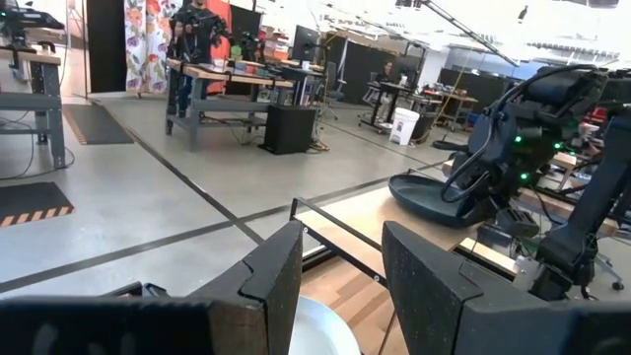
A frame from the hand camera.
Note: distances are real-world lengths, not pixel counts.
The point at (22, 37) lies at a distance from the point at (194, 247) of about one hundred eighty-six centimetres.
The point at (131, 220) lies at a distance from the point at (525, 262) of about two hundred fifteen centimetres.
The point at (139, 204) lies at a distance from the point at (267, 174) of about one hundred thirty centimetres.
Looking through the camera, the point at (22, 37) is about two hundred fifteen centimetres away.
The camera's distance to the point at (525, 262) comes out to seventy-nine centimetres.
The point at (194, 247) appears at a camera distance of one hundred ninety-six centimetres.
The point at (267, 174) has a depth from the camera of three hundred twenty-nine centimetres.
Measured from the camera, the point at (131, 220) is two hundred seven centimetres away.
